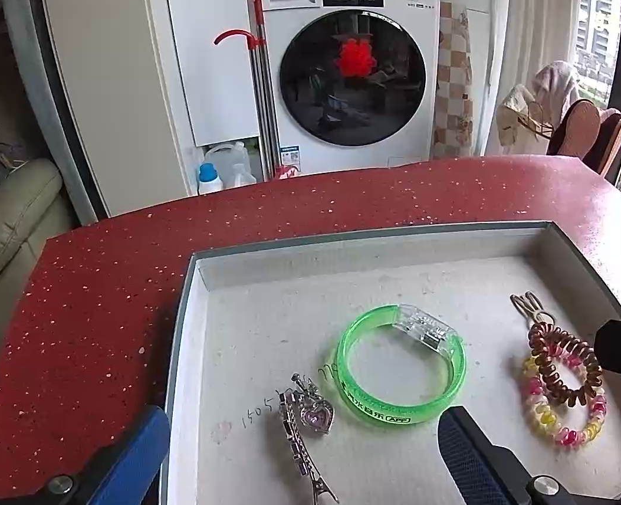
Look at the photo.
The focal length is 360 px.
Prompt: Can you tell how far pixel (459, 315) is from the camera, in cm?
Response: Around 22.7 cm.

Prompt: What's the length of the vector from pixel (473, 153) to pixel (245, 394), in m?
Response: Approximately 1.500 m.

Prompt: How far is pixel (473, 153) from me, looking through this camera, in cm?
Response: 140.1 cm, roughly.

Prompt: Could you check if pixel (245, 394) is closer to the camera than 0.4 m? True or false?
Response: True

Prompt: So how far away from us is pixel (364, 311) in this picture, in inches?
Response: That's 9.2 in.

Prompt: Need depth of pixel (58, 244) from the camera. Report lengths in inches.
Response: Roughly 13.4 in.

